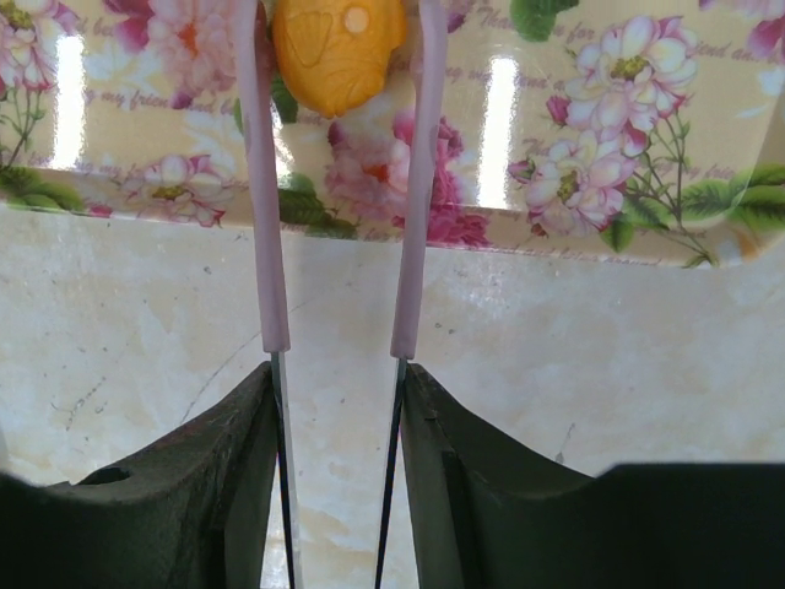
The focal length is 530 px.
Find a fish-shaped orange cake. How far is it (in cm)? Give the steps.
Position in the image: (336, 36)
Edge pixels: (277, 58), (388, 58)
Apparent size = 388 - 277 = 111 px
Real size ~ 3.0 cm
Distance from the camera = focal length * real size / apparent size = 530 * 3.0 / 111 = 14.3 cm
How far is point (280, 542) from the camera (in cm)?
24.1
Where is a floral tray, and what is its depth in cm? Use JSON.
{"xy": [640, 122], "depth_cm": 16.6}
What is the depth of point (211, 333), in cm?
20.0
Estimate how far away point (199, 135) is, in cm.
17.1
